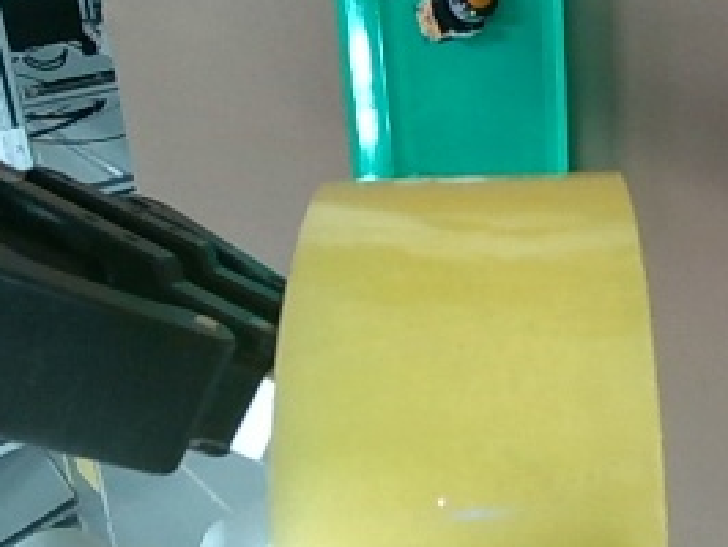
Point (214, 179) and point (173, 80): distance, in centimetres? A rough figure will do.

They're about 13 centimeters apart.

Looking at this photo, what's the depth of point (34, 419), in centimetres? A rough figure will do.

Approximately 20 centimeters.

I want to know how far the tape at (463, 501) is from the camera. Answer in centimetres. A rough figure will do.

The depth is 13 centimeters.

Determine the distance from the tape at (463, 501) to point (680, 75). Answer in centimetres. A rough figure will do.

Estimated: 56 centimeters.

Point (214, 179) or point (680, 75), which one's closer?

Closer: point (680, 75)

Please tell me whether point (247, 157) or point (518, 283) is farther from the camera.

Point (247, 157) is further away.

Need depth of point (592, 488) from the camera. Answer in centimetres. A rough figure will do.

Depth: 13 centimeters.

